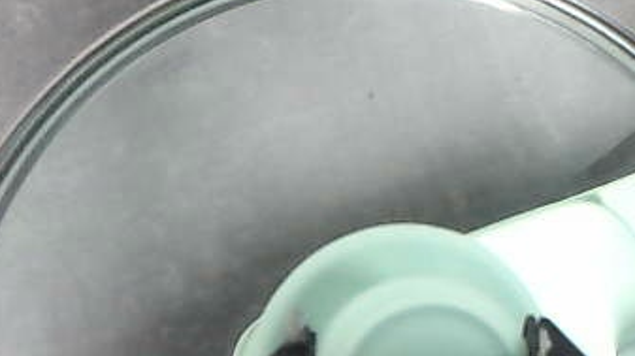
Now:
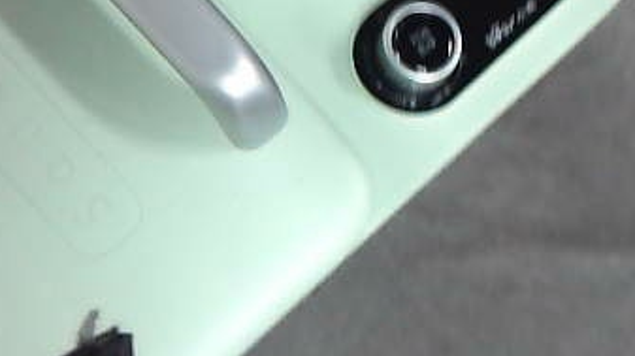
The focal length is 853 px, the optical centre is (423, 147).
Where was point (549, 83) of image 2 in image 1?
out of view
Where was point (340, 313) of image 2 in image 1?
out of view
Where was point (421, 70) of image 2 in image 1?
out of view
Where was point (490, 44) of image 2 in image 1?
out of view
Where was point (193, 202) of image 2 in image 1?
out of view
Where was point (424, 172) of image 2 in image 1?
out of view
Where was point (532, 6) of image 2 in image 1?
out of view
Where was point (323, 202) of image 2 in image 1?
out of view
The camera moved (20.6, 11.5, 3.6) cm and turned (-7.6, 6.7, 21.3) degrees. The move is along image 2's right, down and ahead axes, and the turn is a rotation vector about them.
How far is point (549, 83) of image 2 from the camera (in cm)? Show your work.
Same point in image 1: out of view, so can't triangulate
Estimated depth ≈ 43.1 cm
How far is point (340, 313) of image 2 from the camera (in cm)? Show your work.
Same point in image 1: out of view, so can't triangulate
Estimated depth ≈ 39.2 cm
